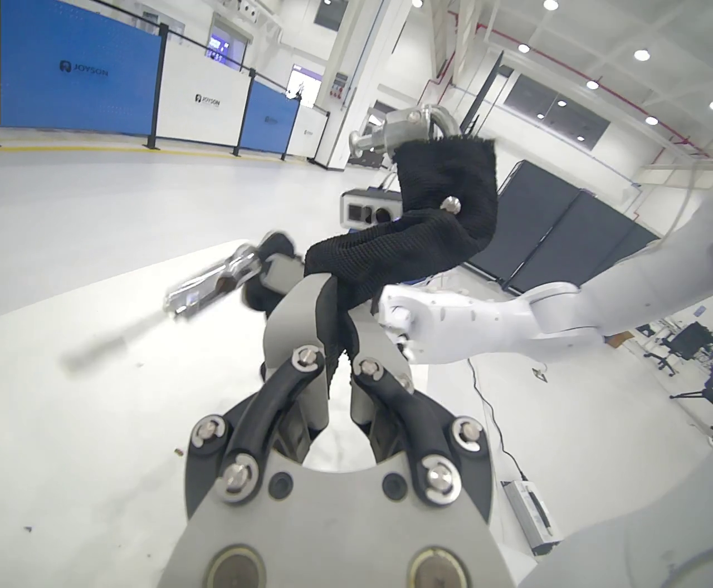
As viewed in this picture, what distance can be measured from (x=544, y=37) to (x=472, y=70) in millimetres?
1615

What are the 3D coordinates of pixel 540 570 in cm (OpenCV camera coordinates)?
(23.1, 31.6, 27.3)

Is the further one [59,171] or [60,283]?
[59,171]

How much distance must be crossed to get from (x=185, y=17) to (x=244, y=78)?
3.945ft

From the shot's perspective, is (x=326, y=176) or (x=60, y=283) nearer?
(x=60, y=283)

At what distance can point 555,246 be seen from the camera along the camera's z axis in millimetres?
3234

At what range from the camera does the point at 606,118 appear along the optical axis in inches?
196.14

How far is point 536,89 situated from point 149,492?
813.1 centimetres

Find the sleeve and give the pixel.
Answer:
(390, 251)

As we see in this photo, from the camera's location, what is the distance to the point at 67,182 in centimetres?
166.4

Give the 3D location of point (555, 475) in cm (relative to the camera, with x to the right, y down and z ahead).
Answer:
(122.0, 100.7, 141.7)

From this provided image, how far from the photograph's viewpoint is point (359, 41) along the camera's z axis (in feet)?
15.78

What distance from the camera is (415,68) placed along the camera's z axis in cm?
623.4

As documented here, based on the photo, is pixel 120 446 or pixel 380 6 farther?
pixel 380 6

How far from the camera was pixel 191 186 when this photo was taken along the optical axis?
8.064 ft

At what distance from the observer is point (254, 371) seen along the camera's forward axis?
409 mm

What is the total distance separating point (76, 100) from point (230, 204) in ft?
4.98

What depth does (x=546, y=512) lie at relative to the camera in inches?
41.02
